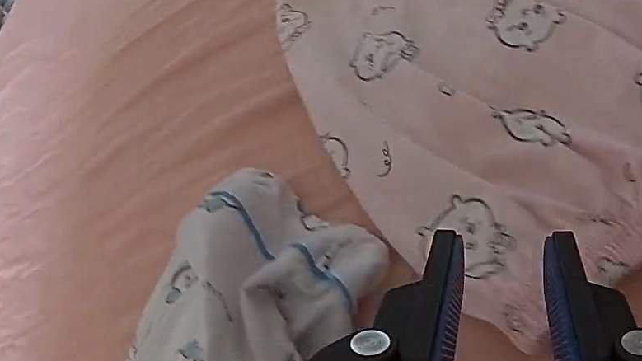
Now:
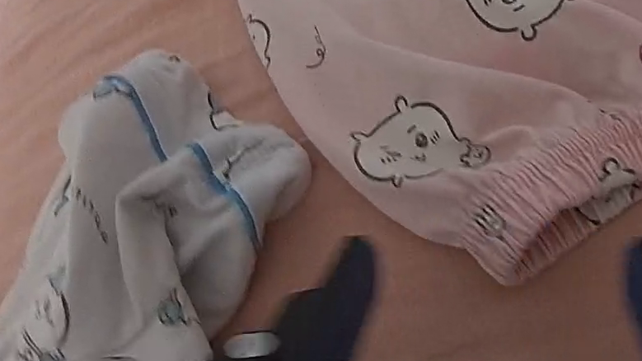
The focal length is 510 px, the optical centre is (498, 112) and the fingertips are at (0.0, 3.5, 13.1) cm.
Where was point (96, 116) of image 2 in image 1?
[215, 226]
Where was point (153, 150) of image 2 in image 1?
[259, 249]
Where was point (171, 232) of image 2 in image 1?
[283, 311]
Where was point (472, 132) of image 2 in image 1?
[510, 226]
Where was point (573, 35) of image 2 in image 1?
[577, 154]
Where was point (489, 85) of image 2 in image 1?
[521, 192]
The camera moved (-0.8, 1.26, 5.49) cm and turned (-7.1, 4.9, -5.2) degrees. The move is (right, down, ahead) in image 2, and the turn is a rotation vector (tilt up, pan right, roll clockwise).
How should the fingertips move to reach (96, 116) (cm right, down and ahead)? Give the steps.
Match in image 1: (215, 226)
Lens distortion: too large to triangulate
Estimated depth: about 13.6 cm
Right of the camera: about -13.9 cm
Down from the camera: about 0.2 cm
Offset = (right, down, depth) - fingertips = (-13.9, 0.2, 13.6) - (0.0, 3.5, 13.1) = (-13.9, -3.3, 0.5) cm
Between the fingers? no
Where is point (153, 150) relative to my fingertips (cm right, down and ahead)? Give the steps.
Match in image 1: (259, 249)
Lens distortion: too large to triangulate
Estimated depth: about 14.4 cm
Right of the camera: about -11.7 cm
Down from the camera: about 1.3 cm
Offset = (right, down, depth) - fingertips = (-11.7, 1.3, 14.4) - (0.0, 3.5, 13.1) = (-11.7, -2.2, 1.3) cm
Between the fingers? no
